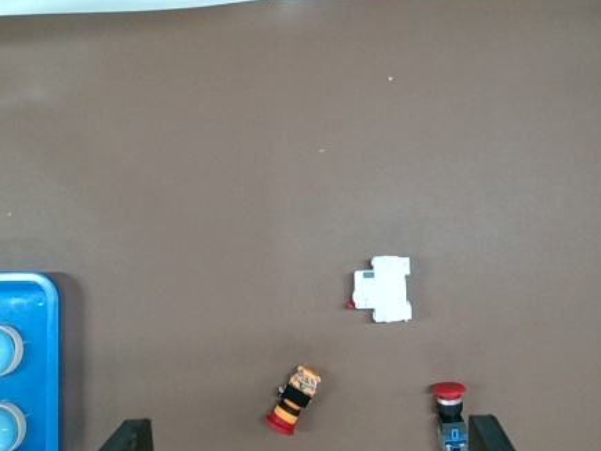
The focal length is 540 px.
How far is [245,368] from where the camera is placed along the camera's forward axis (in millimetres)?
665

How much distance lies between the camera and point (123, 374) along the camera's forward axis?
677mm

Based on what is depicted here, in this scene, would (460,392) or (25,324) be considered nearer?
(460,392)

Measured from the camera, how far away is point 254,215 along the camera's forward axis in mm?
680

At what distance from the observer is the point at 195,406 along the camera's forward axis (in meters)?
0.666

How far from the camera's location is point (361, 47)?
2.247 ft

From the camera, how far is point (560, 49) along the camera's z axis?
66.1 centimetres

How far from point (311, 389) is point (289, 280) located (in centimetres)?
13.4

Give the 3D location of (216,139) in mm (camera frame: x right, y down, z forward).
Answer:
(-106, -109, 692)

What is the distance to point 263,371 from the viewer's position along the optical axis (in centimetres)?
66.3

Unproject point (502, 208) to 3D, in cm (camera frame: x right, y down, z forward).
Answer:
(25.3, -2.2, 65.2)

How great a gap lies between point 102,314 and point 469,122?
0.520m

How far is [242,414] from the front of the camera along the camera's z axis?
2.167 feet

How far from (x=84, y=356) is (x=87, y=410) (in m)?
0.066

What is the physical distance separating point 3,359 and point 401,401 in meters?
0.478

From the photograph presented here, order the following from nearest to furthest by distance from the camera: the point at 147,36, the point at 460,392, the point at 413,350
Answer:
the point at 460,392
the point at 413,350
the point at 147,36

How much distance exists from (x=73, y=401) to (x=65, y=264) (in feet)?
0.557

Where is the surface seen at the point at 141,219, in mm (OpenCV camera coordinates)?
(-198, -8, 692)

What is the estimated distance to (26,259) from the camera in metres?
0.699

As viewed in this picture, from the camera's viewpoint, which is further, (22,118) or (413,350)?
(22,118)

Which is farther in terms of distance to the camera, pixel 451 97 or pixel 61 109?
pixel 61 109

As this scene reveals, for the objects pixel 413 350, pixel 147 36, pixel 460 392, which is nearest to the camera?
pixel 460 392

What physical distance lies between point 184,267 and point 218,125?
0.185 metres
